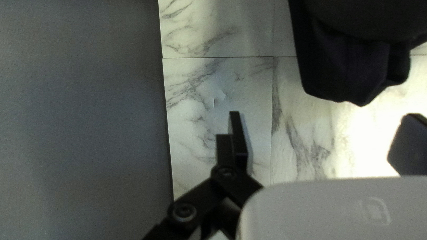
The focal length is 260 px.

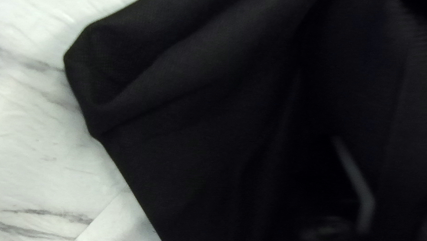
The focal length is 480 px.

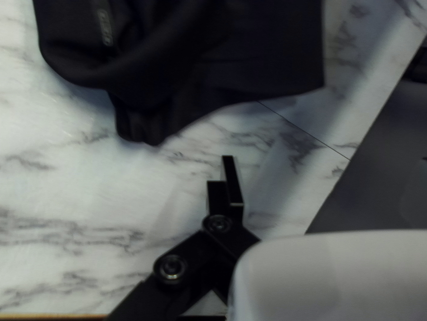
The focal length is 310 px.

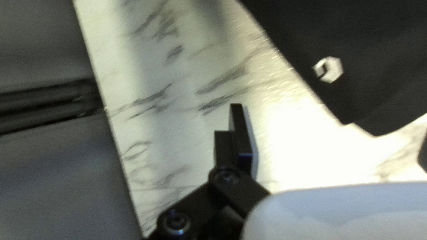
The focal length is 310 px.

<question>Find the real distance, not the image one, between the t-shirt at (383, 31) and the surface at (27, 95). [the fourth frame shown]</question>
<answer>approx. 37.6 cm</answer>
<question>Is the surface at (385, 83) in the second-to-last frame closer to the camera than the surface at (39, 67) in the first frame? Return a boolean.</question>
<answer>false</answer>
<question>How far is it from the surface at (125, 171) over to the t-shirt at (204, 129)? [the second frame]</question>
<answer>approx. 3.3 cm</answer>
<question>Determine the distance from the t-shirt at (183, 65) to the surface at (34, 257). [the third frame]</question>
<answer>approx. 21.0 cm</answer>
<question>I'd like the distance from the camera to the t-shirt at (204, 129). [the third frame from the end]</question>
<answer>approx. 17.4 cm</answer>
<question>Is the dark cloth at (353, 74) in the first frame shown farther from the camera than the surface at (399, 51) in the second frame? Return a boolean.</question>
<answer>true</answer>
